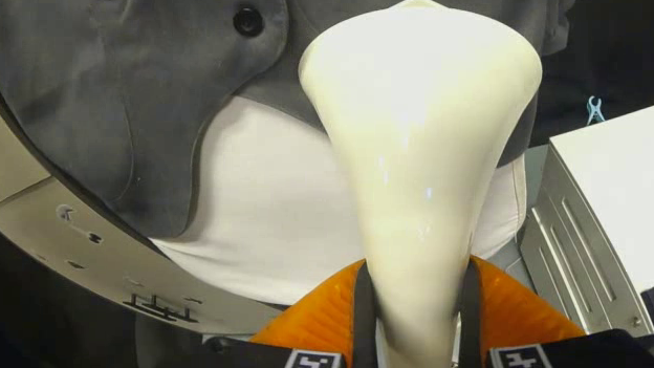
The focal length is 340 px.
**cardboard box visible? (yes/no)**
no

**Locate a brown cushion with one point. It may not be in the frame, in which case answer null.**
null

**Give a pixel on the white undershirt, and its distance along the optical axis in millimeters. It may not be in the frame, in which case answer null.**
(271, 207), 246 mm

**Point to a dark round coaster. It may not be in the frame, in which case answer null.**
null

